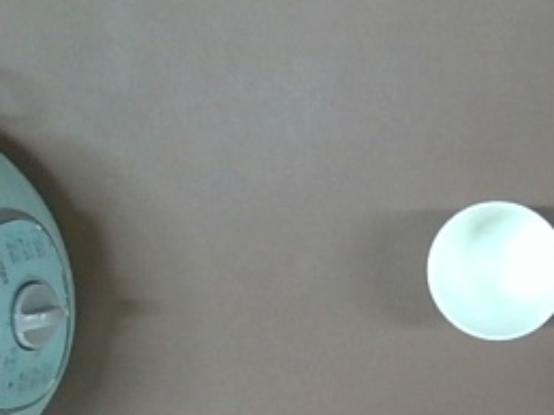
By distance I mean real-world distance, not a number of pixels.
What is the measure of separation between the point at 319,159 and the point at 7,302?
206 millimetres

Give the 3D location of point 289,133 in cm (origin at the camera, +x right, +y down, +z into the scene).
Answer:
(1.0, -4.7, 55.5)

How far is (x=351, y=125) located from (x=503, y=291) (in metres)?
0.15

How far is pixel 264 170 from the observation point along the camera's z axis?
1.843 feet

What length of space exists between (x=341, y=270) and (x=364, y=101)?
111 millimetres

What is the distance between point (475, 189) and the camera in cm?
52.5

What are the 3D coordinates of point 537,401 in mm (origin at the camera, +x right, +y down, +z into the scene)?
(172, 128, 521)

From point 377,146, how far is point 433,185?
44 millimetres

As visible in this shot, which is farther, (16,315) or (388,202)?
(388,202)

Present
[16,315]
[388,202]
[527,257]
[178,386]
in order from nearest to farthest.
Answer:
[527,257] < [16,315] < [388,202] < [178,386]

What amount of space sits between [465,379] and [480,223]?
127 millimetres

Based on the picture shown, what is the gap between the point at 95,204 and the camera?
595mm

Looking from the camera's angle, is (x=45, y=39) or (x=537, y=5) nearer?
(x=537, y=5)

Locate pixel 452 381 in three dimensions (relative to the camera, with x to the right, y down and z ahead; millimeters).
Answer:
(117, 116, 536)

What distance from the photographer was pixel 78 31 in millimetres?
589

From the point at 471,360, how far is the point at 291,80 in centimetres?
21.8

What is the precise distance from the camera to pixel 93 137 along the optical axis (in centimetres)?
59.2

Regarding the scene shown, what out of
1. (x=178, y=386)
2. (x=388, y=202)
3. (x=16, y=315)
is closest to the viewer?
(x=16, y=315)

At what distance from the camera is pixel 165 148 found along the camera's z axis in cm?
57.9

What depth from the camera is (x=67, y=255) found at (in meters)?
0.58

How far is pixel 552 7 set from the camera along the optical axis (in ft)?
1.66

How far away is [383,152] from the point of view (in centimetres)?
53.9
